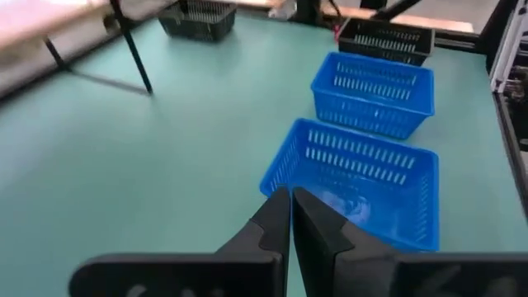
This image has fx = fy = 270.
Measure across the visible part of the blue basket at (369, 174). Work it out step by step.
Physical size ≈ 15.4 cm
Opposite edges: (273, 161), (437, 206)
Size in the image = √((437 - 273)² + (206 - 161)²) = 170 px
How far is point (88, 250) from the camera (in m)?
0.267
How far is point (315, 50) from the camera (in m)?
0.531
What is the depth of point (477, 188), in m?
0.307
